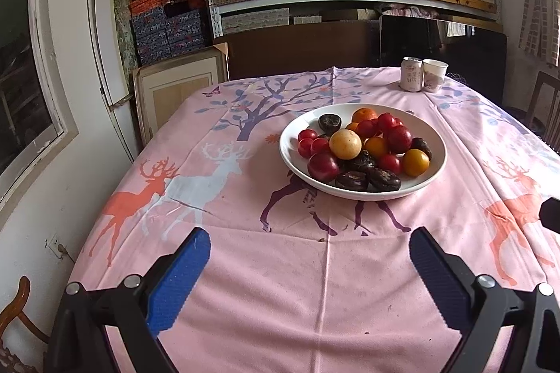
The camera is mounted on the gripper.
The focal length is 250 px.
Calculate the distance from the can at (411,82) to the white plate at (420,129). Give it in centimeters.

approx. 27.9 cm

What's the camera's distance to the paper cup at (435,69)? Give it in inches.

approx. 22.5 in

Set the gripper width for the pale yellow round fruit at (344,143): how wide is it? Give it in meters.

approx. 0.039 m

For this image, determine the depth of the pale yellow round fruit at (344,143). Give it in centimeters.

approx. 30.6 cm

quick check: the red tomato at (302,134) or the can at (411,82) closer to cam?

the red tomato

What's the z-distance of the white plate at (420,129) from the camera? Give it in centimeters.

approx. 39.9 cm

